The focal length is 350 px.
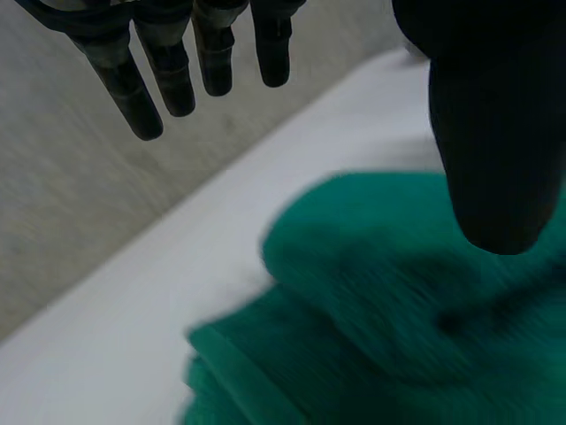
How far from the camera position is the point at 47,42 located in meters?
0.527

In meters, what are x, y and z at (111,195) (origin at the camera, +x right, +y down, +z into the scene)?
(-0.299, -0.035, 0.601)

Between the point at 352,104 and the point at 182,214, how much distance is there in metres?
0.357

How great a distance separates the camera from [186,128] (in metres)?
0.661

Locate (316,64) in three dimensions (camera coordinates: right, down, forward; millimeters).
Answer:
(76, -355, 813)

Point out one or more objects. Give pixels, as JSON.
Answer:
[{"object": "cloth", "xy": [389, 328]}]

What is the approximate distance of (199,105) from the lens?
66.9 centimetres

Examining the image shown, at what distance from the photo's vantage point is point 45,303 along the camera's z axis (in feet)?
1.843

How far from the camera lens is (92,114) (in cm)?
57.1

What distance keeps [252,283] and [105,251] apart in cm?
40.7

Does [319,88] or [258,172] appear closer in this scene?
[258,172]

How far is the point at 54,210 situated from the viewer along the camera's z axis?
0.556 meters

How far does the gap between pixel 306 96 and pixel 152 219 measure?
443 millimetres

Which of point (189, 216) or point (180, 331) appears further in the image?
point (189, 216)

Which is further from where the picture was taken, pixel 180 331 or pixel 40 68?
pixel 40 68

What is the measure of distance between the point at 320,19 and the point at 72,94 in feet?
1.842

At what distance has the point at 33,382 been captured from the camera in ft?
1.224

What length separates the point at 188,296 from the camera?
35.3 cm
